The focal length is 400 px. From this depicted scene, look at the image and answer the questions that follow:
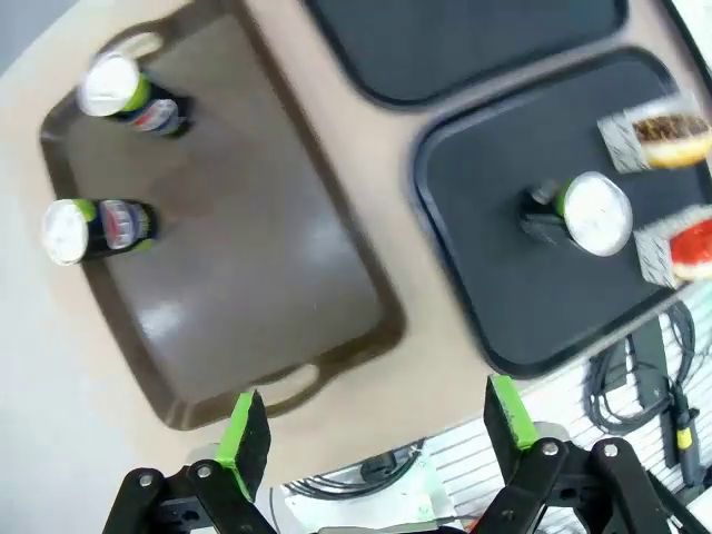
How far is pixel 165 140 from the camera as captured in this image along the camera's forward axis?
1.176 feet

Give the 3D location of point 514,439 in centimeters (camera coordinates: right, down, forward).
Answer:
(4.4, 4.7, 10.0)

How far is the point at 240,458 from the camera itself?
108 mm

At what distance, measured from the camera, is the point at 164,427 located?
1.356 ft

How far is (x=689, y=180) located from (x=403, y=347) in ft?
1.230

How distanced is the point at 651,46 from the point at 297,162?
16.51 inches

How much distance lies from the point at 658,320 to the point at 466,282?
1.286 ft

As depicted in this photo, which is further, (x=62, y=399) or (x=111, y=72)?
(x=62, y=399)

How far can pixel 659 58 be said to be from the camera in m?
0.314

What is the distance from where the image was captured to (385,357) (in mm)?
382

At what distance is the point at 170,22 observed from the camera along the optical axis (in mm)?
324

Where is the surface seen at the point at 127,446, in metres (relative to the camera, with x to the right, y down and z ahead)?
(-0.292, 0.223, 0.424)

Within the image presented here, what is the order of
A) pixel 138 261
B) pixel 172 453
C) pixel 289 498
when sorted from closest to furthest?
pixel 138 261
pixel 172 453
pixel 289 498

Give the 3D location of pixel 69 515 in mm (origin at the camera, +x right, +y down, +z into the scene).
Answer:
(-491, 417, 470)

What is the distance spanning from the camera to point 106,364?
405 millimetres

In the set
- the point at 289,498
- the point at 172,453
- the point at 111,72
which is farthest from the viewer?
the point at 289,498

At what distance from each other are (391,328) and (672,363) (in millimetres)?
527

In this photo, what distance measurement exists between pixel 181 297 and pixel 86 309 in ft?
0.457

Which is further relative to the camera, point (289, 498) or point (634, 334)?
point (289, 498)

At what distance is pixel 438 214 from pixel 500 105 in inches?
4.76

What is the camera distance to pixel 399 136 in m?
0.350

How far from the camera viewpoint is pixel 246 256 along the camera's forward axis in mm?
372

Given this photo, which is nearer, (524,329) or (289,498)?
(524,329)
